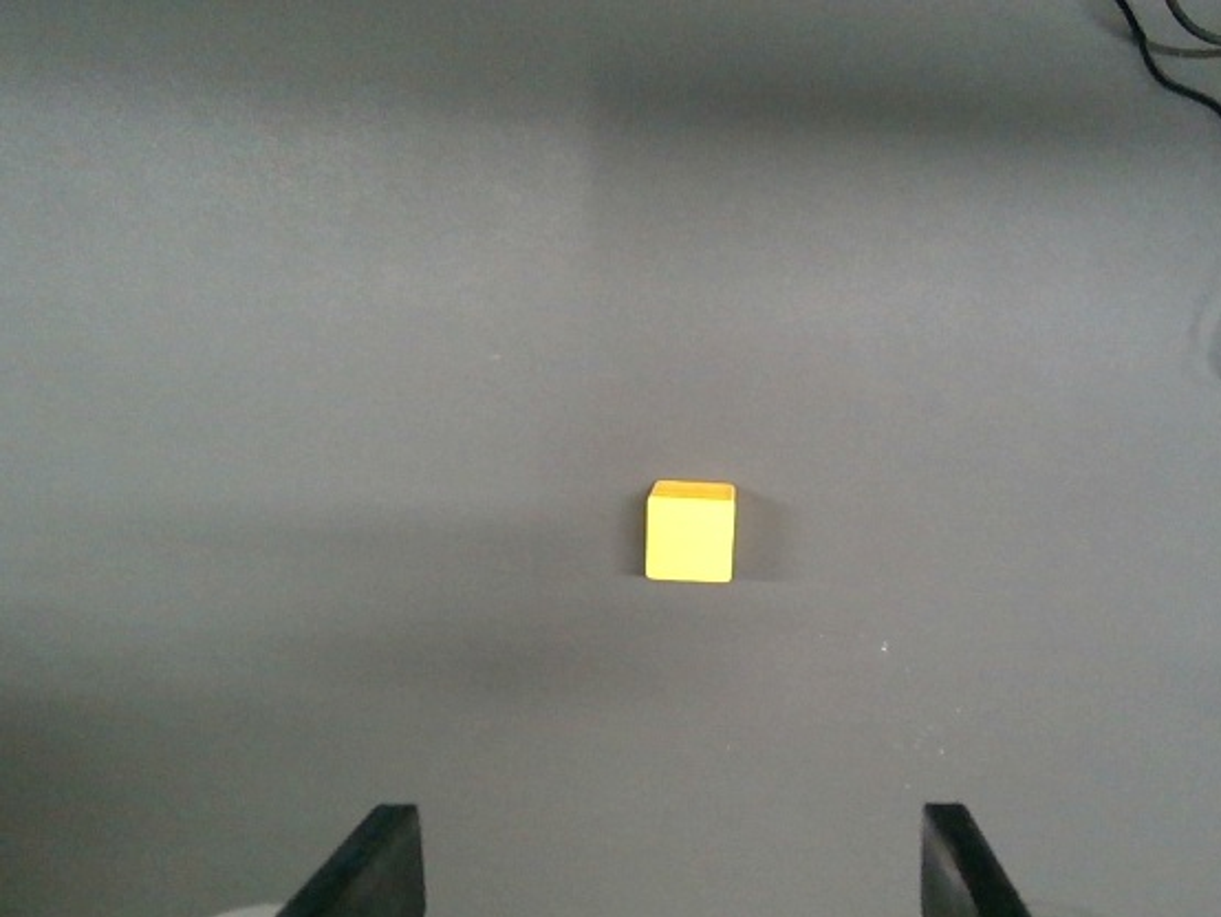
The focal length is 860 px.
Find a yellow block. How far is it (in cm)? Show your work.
Location: (688, 512)
Endpoints: (646, 531), (732, 531)
Apparent size = 732 − 646 = 86 px
Actual size ≈ 5.0 cm
Distance from the camera = focal length × actual size / apparent size = 860 × 5.0 / 86 = 50.0 cm
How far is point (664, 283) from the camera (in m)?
0.514
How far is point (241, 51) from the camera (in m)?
0.486
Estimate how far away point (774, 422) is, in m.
0.534
